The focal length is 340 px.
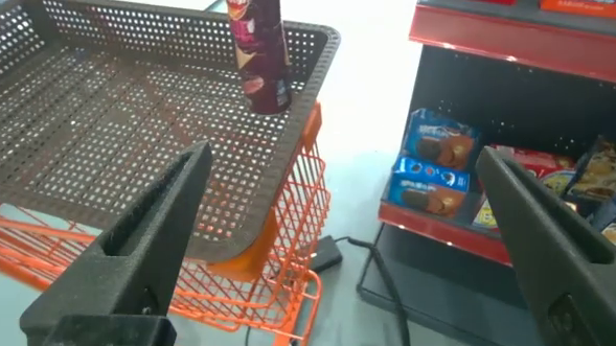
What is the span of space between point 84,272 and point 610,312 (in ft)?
0.36

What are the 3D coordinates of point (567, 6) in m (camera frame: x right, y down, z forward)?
(0.270, -0.173, 0.350)

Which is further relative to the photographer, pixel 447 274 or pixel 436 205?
pixel 447 274

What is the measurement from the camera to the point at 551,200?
9.4cm

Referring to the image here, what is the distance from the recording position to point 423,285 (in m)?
0.91

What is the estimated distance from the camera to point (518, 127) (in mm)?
633

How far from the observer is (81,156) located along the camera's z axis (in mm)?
416

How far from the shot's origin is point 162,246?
0.09 m

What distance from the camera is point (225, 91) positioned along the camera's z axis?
1.591 feet

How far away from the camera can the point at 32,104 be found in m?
0.48

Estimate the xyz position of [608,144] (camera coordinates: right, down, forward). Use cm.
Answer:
(47.1, -4.4, 52.4)

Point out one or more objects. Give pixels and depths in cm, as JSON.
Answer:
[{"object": "basket wall", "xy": [139, 119], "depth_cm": 45.4}]

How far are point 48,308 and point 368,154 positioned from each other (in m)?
1.32

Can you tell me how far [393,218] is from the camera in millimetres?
685

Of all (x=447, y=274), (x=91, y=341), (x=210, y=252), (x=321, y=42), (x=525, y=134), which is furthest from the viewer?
(x=447, y=274)

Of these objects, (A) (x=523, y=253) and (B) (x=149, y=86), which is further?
(B) (x=149, y=86)

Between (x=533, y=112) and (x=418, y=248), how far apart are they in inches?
19.87

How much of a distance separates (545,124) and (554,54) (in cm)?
30.7
